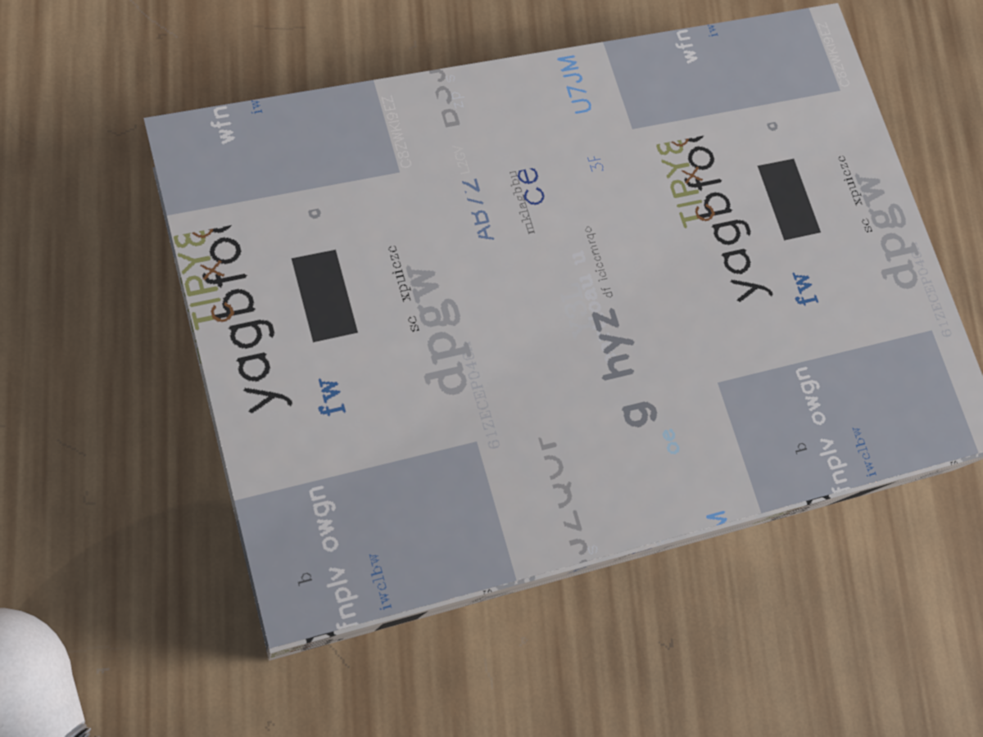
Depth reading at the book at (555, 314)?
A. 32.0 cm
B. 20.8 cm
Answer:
A. 32.0 cm
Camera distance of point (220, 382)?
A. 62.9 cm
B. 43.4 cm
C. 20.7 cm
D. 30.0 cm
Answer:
D. 30.0 cm
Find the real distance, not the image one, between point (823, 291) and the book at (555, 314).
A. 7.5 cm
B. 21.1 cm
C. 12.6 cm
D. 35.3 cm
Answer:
A. 7.5 cm
